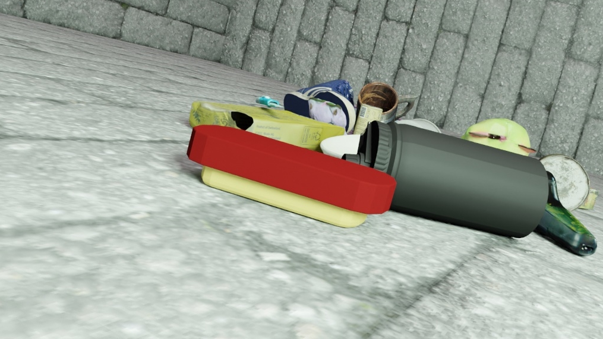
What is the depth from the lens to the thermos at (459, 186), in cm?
54.5
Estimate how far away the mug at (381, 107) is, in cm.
104.5
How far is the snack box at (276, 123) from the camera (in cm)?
72.2
